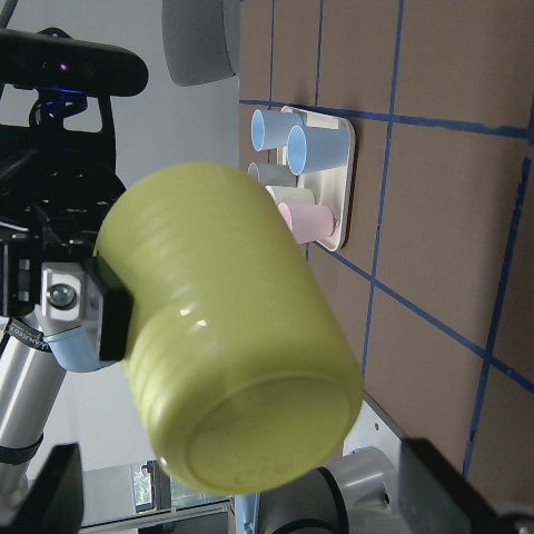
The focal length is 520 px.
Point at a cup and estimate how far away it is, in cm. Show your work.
Position in the image: (272, 127)
Edge pixels: (277, 111), (277, 147)
Size in the image = 147 - 111 = 36 px
Actual size ≈ 6.5 cm
Depth = focal length × actual size / size in the image = 520 × 6.5 / 36 = 93.9 cm
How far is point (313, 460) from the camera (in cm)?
14.9
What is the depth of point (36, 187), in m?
0.248
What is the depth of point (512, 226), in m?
0.518
